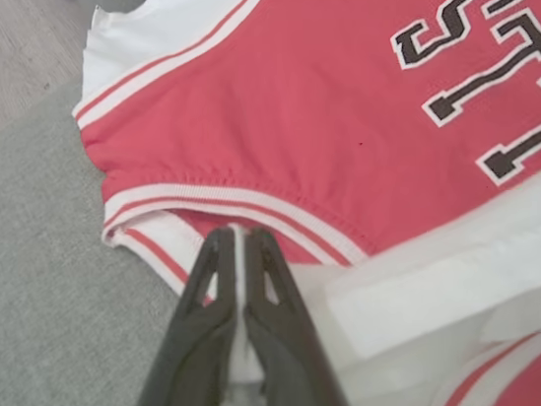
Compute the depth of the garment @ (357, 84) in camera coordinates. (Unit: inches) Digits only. 8.2
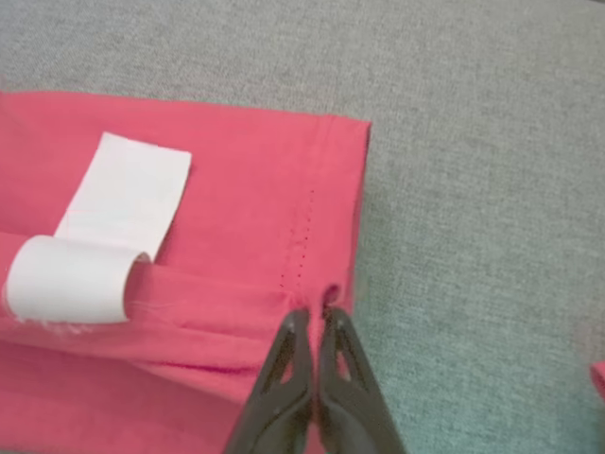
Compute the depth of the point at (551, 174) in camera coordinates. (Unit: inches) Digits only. 6.6
